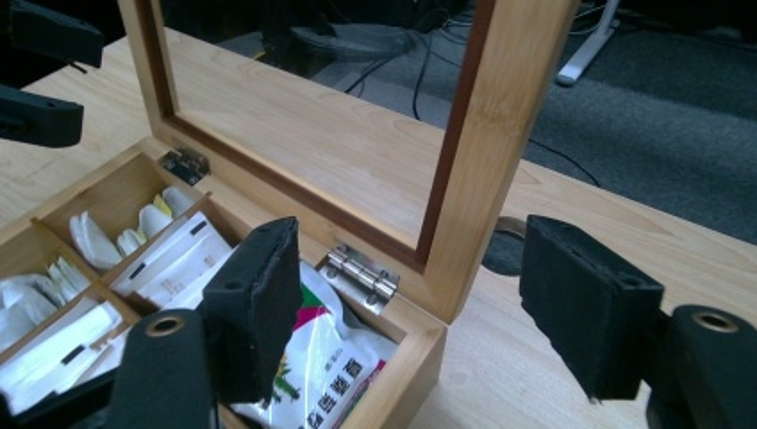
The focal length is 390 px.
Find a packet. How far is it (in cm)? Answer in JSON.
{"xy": [338, 354], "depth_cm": 17.2}
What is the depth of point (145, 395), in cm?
5.0
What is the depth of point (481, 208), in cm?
13.2
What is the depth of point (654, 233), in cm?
26.7
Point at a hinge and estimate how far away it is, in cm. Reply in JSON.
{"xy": [357, 277], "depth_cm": 18.0}
